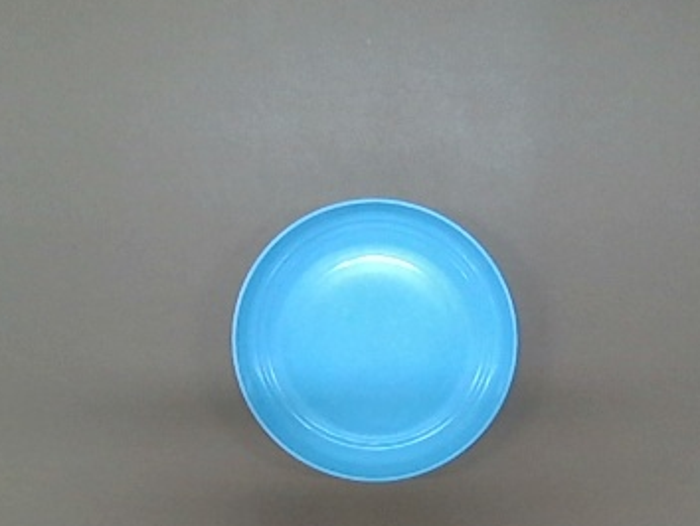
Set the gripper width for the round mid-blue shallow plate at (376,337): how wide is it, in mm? 196 mm.
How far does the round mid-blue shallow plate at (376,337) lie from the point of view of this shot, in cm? 54.8 cm.
